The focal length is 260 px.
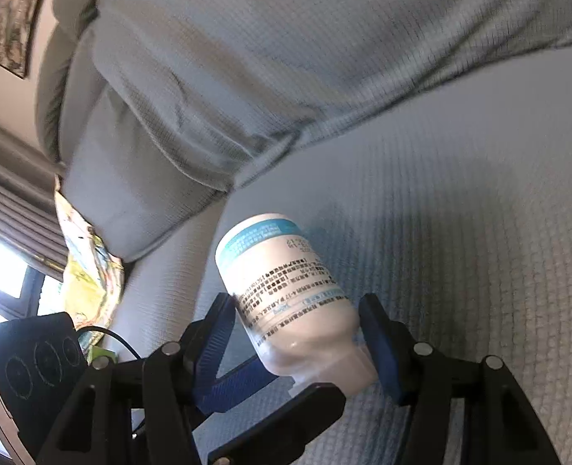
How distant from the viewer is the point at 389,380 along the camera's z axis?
0.07m

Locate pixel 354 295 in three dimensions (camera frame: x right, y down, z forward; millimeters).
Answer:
(46, 43, 167)

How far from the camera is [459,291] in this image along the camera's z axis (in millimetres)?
116

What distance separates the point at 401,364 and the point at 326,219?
0.16 meters

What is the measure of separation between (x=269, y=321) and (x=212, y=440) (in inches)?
8.51

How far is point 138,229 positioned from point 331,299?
1.712 feet

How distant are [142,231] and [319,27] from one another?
0.51 metres

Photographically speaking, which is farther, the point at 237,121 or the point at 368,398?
the point at 237,121

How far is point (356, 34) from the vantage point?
15.5cm

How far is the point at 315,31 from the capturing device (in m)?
0.16

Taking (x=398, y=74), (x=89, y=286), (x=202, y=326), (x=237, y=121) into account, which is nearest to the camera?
(x=202, y=326)

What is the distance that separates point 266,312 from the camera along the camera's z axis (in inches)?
4.23

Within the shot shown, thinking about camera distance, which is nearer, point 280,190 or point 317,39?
point 317,39

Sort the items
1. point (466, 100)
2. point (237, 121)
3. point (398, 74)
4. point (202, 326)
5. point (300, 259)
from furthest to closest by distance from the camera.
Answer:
point (237, 121)
point (398, 74)
point (466, 100)
point (300, 259)
point (202, 326)

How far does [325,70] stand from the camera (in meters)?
0.20

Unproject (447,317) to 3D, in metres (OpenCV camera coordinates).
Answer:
(0.088, 0.047, 0.115)

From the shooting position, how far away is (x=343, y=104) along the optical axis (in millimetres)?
225

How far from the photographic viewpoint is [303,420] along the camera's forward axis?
70 mm

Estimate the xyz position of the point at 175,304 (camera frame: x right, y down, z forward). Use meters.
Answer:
(-0.182, 0.117, 0.379)

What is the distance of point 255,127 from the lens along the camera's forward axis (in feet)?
0.91

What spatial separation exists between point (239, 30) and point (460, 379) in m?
0.28

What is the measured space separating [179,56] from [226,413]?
369mm

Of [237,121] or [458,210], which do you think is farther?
[237,121]
